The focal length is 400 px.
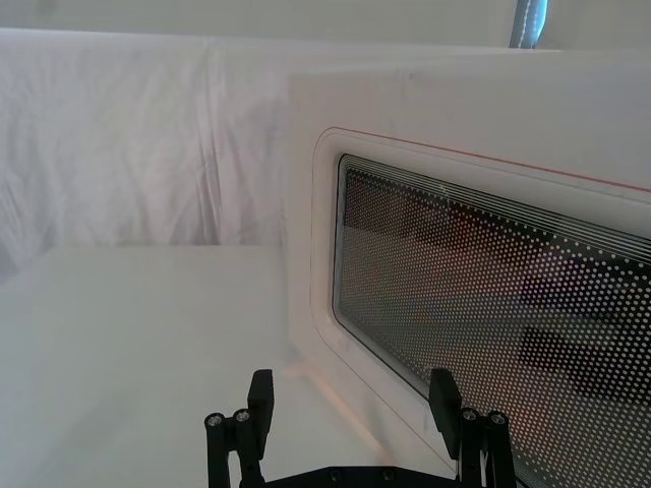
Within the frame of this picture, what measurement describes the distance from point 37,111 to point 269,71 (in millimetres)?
344

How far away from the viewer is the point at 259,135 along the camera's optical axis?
63.1cm

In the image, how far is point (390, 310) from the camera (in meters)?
0.25

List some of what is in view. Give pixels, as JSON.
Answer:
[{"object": "dotted window", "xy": [487, 306]}]

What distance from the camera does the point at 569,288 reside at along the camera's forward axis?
155 mm

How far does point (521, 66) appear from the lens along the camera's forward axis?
14.6cm

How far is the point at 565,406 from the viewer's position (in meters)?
0.17

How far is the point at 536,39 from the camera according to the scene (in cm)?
85.6

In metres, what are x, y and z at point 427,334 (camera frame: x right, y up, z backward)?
(0.055, -0.050, -0.225)

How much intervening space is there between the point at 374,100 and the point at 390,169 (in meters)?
0.04

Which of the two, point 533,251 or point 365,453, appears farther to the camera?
point 365,453

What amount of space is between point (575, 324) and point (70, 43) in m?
0.69

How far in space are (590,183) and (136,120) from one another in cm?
62.3

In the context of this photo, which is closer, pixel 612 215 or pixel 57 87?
pixel 612 215

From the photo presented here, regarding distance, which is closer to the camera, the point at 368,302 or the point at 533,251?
the point at 533,251

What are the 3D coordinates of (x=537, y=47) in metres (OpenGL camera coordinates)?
(0.459, 0.434, -0.876)

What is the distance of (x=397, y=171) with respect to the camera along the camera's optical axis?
21.6 cm

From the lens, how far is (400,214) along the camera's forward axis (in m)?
0.22
